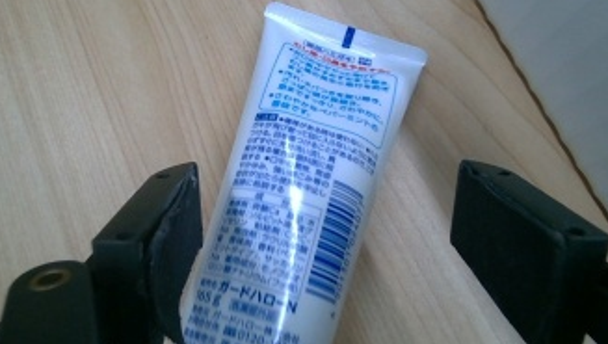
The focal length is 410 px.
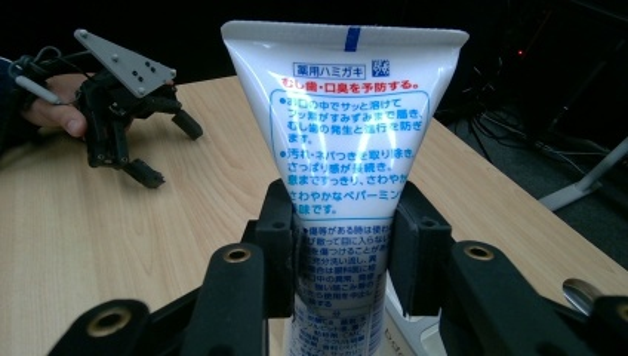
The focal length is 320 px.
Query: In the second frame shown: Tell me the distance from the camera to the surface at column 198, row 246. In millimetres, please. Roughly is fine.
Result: 330 millimetres
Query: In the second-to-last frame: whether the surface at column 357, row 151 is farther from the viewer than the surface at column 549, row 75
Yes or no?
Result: no
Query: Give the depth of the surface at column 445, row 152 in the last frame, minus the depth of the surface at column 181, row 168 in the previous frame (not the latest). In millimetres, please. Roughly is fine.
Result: 403 millimetres
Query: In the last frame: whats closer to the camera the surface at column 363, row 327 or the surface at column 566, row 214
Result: the surface at column 363, row 327
